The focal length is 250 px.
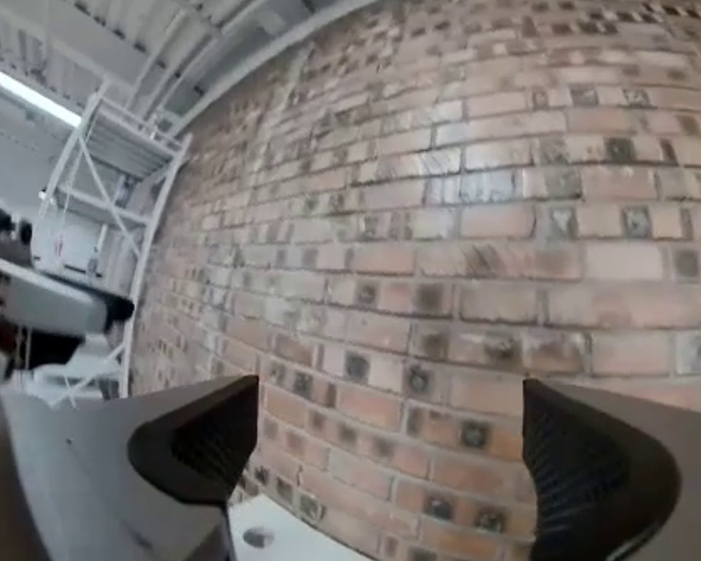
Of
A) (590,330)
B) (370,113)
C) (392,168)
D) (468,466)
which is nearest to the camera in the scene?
(590,330)

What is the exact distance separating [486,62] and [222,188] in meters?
0.93

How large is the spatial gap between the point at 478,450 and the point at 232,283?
2.213 ft

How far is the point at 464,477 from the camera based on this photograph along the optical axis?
0.979ft

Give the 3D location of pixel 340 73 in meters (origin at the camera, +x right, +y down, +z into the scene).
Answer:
(-0.053, -0.652, 0.654)

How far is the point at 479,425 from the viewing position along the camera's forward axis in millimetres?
303

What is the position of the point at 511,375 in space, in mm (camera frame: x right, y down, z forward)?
(210, 134, 292)

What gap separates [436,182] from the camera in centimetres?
40.3

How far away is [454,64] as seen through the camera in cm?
42.7

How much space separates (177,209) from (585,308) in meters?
1.56

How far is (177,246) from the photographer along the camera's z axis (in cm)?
103.7

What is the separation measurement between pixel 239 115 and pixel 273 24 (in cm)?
81.6

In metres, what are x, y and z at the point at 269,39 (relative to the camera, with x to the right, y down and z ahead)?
(-0.591, -1.526, 1.214)

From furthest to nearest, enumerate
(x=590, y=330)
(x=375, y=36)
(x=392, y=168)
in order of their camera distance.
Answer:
1. (x=375, y=36)
2. (x=392, y=168)
3. (x=590, y=330)

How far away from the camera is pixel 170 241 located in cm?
111.6

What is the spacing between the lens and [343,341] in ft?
1.48

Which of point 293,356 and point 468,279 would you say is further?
point 293,356

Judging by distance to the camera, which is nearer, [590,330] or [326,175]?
[590,330]

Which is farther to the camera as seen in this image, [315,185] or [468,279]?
[315,185]

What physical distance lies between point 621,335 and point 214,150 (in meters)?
1.49

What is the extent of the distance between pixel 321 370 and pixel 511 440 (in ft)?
1.08

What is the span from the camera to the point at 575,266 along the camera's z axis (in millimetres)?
263

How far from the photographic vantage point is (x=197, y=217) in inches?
37.87
